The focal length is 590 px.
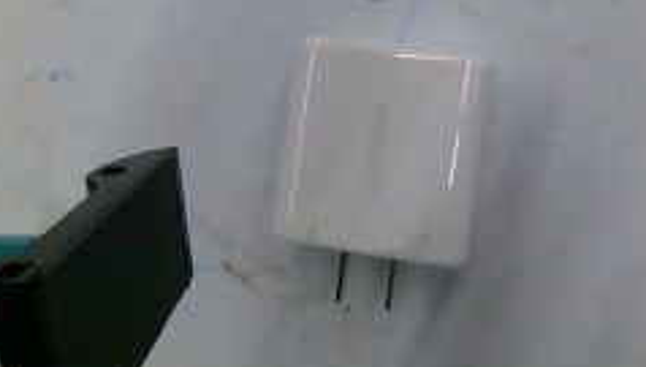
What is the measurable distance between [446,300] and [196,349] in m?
0.07

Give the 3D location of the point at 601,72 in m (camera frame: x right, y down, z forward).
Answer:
(0.073, -0.029, 0.146)

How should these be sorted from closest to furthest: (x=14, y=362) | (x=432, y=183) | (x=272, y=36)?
(x=14, y=362) < (x=432, y=183) < (x=272, y=36)

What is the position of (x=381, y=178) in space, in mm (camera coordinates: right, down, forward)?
(15, -1, 147)

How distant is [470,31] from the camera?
0.15m

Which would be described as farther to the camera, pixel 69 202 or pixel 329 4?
pixel 69 202

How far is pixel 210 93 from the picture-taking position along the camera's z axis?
6.70 inches

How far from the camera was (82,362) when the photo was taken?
75mm

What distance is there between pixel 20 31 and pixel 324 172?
0.10m

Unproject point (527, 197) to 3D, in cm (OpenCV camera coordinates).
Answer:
(5.5, 0.4, 15.2)

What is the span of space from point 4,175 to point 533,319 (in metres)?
0.16

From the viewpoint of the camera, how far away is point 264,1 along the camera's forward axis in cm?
16.5

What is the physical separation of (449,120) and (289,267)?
0.06 metres

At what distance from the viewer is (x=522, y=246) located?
0.15 metres

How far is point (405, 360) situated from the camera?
16.2 centimetres

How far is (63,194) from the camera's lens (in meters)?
0.18

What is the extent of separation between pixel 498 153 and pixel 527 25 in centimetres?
3.5

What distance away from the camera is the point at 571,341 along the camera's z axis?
152 mm

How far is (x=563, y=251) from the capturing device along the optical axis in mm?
151

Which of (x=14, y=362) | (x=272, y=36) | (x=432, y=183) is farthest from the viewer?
(x=272, y=36)

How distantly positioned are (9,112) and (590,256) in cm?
17.2

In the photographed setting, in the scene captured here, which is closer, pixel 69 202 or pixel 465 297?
pixel 465 297

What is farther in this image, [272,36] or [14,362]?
[272,36]
